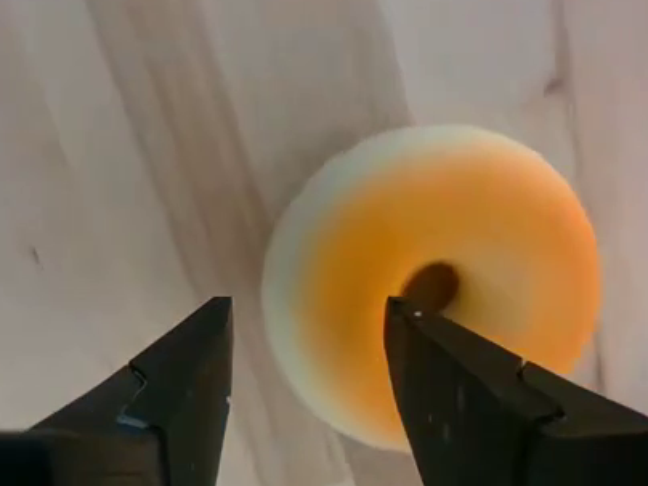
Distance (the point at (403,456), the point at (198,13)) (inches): 5
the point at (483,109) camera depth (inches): 5
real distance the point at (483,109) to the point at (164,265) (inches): 4
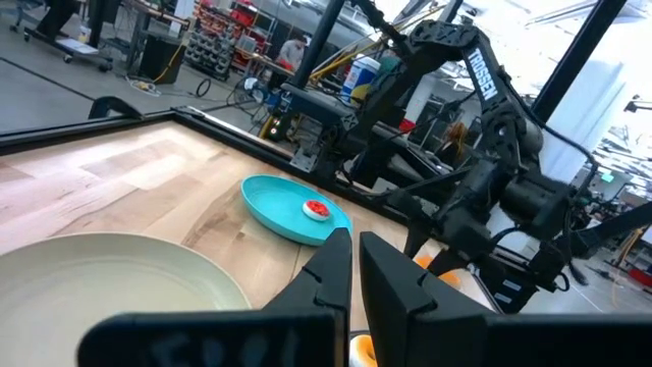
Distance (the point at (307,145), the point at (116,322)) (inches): 28
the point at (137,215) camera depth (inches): 13
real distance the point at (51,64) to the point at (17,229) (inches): 122
